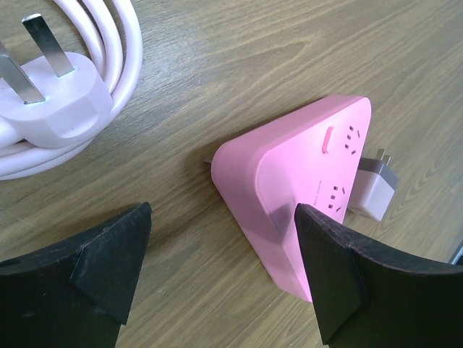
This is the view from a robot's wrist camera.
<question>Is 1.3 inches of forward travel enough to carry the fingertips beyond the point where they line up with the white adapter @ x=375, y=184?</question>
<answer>no</answer>
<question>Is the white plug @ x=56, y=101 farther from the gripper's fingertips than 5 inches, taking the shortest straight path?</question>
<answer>no</answer>
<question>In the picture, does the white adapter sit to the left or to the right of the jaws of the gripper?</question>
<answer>right</answer>
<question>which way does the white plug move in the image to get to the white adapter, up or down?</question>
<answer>down</answer>
